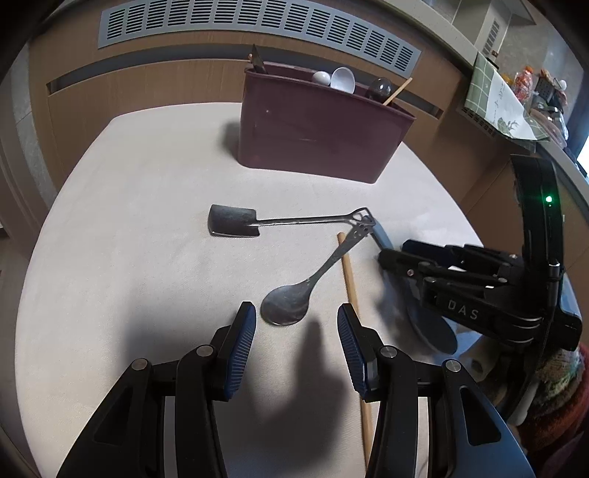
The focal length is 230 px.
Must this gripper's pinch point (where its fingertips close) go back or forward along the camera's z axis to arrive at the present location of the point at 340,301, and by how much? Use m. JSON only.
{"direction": "forward", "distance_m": 0.033}

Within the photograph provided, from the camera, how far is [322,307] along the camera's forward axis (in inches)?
6.19

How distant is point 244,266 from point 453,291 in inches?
5.39

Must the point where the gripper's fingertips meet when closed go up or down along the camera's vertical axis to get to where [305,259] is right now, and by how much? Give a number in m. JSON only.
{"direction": "up", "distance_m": 0.027}

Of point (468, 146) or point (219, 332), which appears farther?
point (468, 146)

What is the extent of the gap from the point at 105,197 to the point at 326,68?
399 mm

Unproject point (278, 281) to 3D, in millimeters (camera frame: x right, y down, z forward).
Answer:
(-12, 24, 161)

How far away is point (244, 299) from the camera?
0.147m

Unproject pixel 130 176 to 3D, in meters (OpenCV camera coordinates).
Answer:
(-0.174, -0.076, 0.184)

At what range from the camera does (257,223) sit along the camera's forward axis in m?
0.187

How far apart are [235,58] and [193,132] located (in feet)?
0.531

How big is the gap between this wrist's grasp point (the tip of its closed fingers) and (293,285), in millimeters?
32

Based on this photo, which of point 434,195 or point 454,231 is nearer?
point 454,231

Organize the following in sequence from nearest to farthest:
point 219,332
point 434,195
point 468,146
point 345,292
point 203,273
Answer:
1. point 219,332
2. point 203,273
3. point 345,292
4. point 434,195
5. point 468,146

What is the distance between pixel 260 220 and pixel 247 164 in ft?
0.261

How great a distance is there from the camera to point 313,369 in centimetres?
12.9

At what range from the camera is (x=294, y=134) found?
0.667ft

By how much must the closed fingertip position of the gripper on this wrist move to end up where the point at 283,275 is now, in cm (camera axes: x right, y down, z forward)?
(-0.9, -1.5, 3.4)

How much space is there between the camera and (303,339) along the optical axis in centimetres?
14.0

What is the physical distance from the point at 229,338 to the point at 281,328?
62 millimetres

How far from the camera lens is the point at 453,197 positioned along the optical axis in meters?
0.707

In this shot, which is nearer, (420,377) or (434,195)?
(420,377)

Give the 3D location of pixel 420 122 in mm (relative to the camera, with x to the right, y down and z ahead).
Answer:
(305, -307, 426)

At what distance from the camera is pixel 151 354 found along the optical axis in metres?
0.107

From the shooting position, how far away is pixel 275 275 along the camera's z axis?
6.43 inches

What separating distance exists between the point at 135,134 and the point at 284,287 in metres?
0.297

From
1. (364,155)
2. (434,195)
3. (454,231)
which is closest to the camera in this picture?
(364,155)
